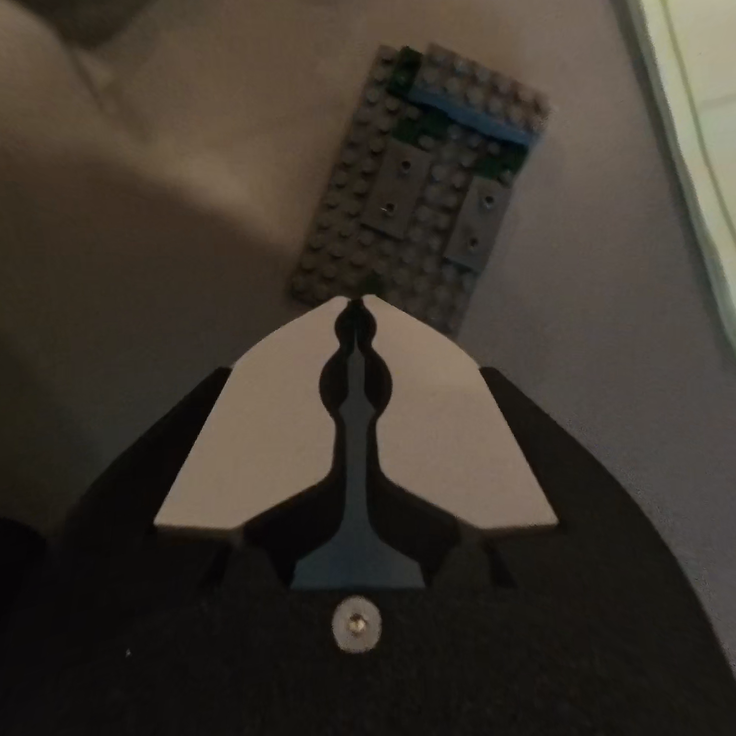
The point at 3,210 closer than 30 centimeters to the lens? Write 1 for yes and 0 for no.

1

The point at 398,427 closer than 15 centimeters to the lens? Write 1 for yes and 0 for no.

1

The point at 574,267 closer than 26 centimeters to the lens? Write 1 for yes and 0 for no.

1

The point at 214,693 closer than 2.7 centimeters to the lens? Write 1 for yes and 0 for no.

0

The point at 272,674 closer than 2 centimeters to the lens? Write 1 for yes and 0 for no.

0

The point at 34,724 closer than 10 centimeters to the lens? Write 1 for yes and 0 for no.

1

